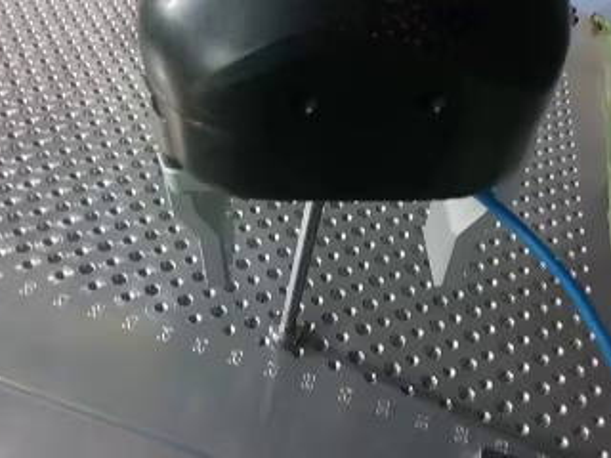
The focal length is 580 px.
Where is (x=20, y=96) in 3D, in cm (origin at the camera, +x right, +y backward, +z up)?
(-21.7, -43.9, 10.1)

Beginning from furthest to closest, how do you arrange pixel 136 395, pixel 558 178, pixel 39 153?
pixel 558 178
pixel 39 153
pixel 136 395

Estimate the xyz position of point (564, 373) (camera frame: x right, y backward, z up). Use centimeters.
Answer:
(14.5, -32.8, -8.1)

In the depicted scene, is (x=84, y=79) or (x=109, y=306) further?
(x=84, y=79)

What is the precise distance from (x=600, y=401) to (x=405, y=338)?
0.108 metres

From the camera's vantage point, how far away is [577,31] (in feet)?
2.335

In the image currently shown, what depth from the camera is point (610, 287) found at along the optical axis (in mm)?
386

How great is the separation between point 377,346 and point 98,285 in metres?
0.159

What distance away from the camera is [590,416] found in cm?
30.9

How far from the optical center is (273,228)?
0.377 meters

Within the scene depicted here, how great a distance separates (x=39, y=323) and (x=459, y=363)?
0.739 ft

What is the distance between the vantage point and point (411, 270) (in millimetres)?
367

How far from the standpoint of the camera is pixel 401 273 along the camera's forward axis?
365 mm

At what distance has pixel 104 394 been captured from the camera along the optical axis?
0.896 ft

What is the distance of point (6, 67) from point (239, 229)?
25.6cm

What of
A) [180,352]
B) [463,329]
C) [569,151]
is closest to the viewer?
[180,352]

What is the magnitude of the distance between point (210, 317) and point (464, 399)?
142 millimetres

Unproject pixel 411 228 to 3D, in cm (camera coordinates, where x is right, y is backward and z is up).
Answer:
(7.2, -39.7, 0.1)

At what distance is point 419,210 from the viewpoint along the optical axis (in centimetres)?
41.3

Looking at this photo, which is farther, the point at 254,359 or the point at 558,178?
the point at 558,178

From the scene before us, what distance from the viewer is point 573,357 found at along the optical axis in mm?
336

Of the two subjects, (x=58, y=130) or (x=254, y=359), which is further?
(x=58, y=130)

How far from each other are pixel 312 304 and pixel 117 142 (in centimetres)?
19.4
